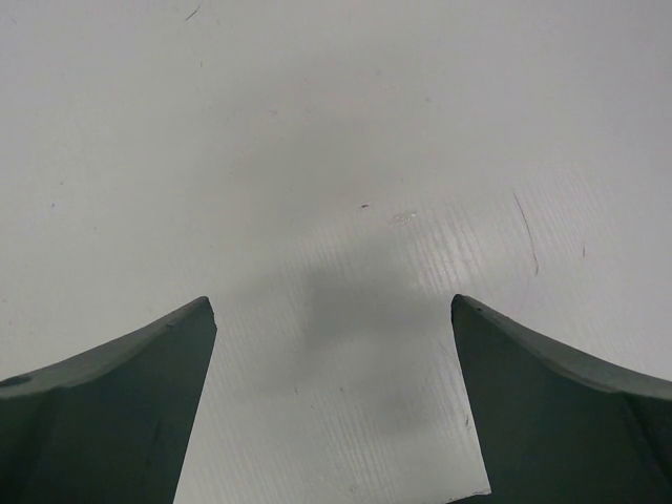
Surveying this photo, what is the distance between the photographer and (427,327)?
0.240 meters

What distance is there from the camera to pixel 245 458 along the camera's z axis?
0.251 m

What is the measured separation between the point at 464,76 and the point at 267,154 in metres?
0.132

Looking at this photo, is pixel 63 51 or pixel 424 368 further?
pixel 63 51

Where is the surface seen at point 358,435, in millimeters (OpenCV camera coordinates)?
(17, 106, 241)

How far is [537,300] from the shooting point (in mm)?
232

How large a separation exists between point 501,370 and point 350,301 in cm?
14.5

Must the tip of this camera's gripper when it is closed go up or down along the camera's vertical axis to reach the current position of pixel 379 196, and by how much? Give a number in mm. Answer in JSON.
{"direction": "up", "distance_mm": 52}

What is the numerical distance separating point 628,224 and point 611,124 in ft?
0.193

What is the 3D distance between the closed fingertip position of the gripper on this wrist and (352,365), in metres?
0.107

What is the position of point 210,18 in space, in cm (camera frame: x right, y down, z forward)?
(-8.1, -16.1, 28.4)

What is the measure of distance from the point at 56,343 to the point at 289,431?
0.539 ft

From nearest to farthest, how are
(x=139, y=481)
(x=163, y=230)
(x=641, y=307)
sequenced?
(x=139, y=481), (x=641, y=307), (x=163, y=230)

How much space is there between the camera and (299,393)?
0.812 ft

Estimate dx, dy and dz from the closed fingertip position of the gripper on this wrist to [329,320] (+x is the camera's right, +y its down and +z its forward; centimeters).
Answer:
(0.1, 2.3, 9.9)

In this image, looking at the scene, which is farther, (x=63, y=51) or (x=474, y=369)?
(x=63, y=51)

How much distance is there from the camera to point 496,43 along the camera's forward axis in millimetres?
253

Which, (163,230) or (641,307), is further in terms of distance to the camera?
(163,230)

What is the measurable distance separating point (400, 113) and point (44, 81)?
0.815 feet

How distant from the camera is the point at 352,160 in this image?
25.8cm

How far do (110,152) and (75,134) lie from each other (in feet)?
0.099

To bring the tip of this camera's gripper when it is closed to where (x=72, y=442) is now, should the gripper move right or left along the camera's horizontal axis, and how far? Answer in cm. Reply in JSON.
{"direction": "left", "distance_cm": 4.3}

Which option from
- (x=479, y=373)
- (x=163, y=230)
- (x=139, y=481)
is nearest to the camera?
(x=139, y=481)

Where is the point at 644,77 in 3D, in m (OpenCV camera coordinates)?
(0.185, -0.103, 0.240)

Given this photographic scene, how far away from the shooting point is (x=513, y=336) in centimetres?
10.3

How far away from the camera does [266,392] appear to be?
0.251m

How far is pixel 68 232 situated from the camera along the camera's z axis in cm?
27.9
